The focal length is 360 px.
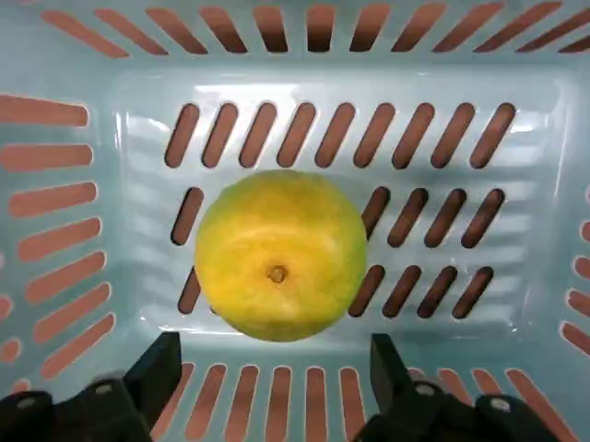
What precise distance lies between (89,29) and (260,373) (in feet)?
0.614

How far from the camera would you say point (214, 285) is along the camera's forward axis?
0.507 ft

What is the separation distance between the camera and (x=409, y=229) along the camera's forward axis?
21.2 cm

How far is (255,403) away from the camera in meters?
0.186

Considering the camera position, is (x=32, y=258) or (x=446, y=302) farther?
(x=446, y=302)

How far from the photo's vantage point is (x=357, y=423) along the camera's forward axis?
174 millimetres

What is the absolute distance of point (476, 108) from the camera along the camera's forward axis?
7.66 inches

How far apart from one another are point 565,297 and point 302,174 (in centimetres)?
16.2

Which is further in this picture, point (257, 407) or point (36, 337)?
point (257, 407)

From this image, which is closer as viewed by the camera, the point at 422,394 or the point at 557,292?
the point at 422,394

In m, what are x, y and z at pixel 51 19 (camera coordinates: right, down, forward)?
(-0.089, -0.075, 0.129)

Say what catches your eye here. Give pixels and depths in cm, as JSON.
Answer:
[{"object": "green apple", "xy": [281, 255], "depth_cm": 14.6}]

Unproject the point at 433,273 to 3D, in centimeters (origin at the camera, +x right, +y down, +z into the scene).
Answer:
(8.3, 2.9, 21.7)

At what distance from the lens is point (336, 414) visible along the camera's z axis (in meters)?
0.179

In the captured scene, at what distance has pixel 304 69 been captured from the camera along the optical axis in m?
0.190

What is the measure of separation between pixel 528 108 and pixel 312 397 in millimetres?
196

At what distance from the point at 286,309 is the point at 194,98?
0.128m

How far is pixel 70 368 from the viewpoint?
0.576ft
